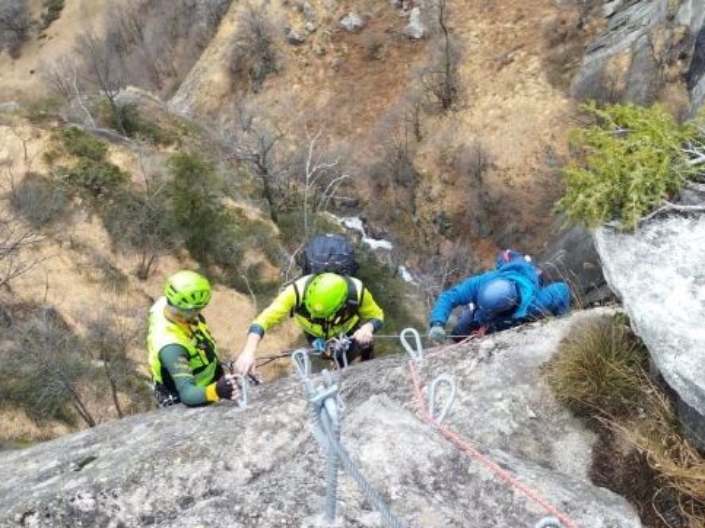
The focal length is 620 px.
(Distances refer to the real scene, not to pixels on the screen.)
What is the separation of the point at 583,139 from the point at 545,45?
29.9 m

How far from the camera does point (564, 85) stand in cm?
2911

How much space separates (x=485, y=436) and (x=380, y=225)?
86.9 ft

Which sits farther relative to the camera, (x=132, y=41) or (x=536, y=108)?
(x=132, y=41)

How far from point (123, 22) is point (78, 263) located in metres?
36.0

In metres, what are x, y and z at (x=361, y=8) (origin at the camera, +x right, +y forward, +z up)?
(0.52, 36.57, 15.20)

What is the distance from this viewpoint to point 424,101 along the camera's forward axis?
105 ft

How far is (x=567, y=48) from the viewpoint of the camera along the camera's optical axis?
30617mm

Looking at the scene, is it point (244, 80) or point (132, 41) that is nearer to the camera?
point (244, 80)

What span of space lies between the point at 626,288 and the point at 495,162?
25615mm

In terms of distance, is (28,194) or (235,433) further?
(28,194)

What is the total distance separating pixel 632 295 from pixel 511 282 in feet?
5.97

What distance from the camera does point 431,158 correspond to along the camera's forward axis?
101 feet

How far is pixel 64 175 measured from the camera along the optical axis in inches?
890

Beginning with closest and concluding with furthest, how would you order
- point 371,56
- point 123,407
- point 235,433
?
point 235,433 < point 123,407 < point 371,56

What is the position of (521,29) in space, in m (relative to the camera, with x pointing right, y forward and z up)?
(8.93, 32.51, 12.35)

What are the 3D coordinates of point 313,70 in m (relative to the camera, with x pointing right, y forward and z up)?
(-2.31, 36.12, 11.34)

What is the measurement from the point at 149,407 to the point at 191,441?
12112mm

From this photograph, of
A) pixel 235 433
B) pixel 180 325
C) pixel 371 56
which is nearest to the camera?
pixel 235 433

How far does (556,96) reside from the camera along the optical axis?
2889 cm

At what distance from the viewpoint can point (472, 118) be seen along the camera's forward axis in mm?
30681

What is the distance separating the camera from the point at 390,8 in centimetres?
3645

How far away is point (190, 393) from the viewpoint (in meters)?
5.14
